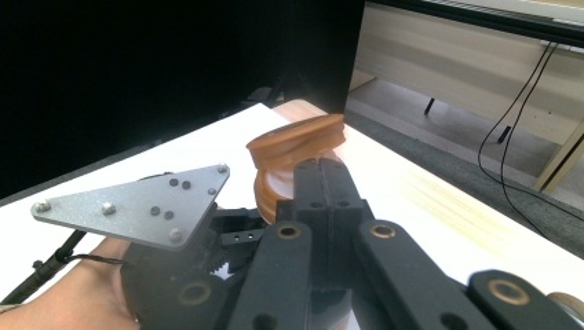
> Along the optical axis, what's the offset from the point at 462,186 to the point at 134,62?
Around -535 millimetres.
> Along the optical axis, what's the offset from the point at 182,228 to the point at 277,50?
Around 997 millimetres.
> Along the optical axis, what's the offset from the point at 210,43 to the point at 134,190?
Around -825 millimetres.
